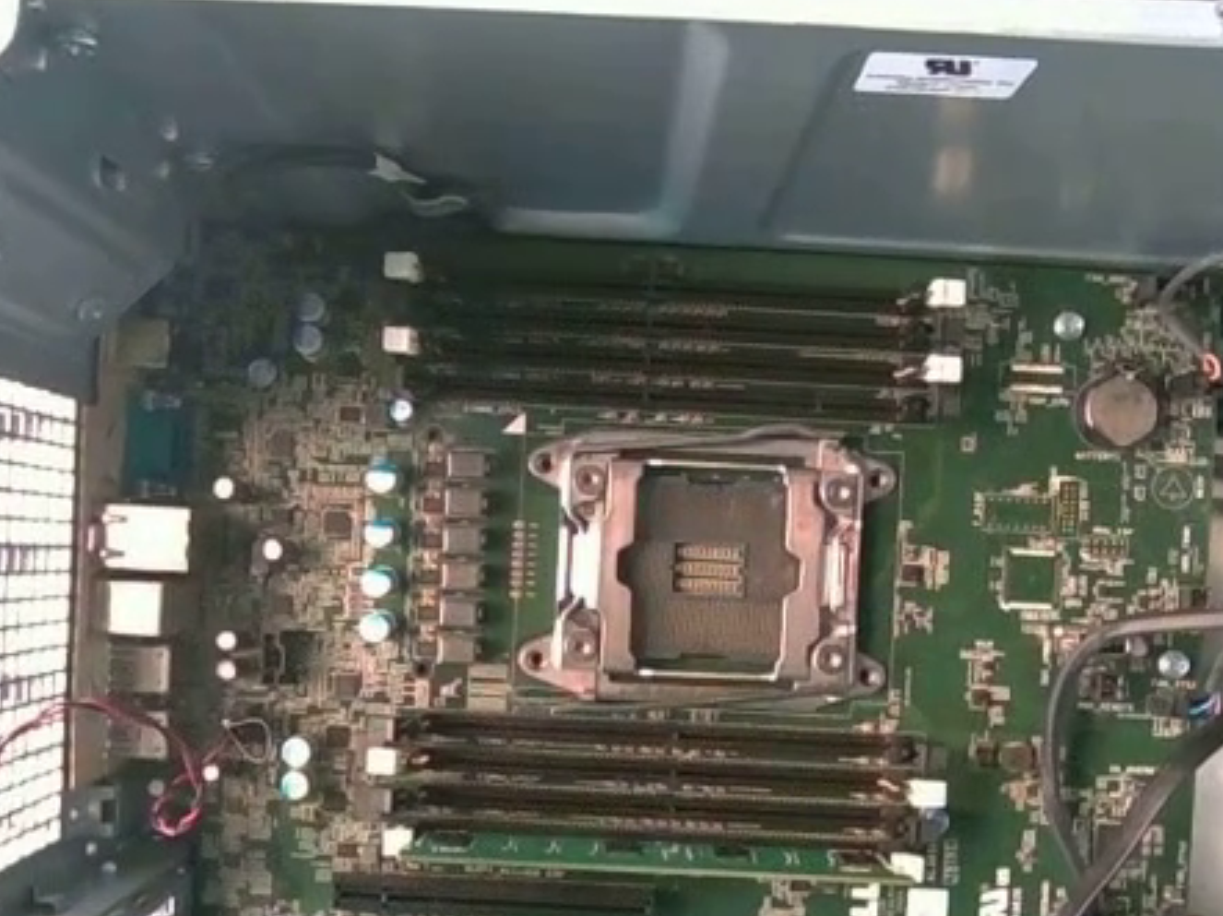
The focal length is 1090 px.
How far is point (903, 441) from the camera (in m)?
0.310
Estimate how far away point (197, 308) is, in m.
0.312
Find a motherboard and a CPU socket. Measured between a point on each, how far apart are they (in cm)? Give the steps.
Motherboard: pixel (646, 590), depth: about 30.8 cm
CPU socket: pixel (709, 549), depth: about 30.8 cm
Offset in the image plane: about 2.1 cm
Depth offset = 30.8 - 30.8 = 0.0 cm
Total distance = sqrt(offset in the image plane^2 + depth offset^2) = sqrt(2.1^2 + 0.0^2) = 2.1 cm
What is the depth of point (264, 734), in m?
0.309
